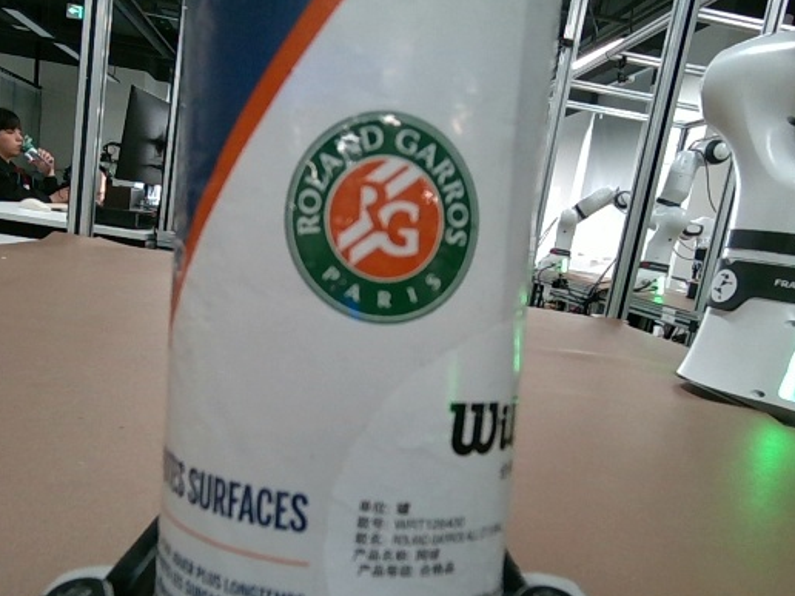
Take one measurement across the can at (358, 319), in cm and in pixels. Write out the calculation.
Physical size ≈ 5.9 cm
Edges: (173, 310), (523, 328)
Size in pixels = √((523 - 173)² + (328 - 310)²) = 350 px
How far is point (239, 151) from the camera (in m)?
0.091
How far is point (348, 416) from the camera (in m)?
0.092
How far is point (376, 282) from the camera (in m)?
0.091
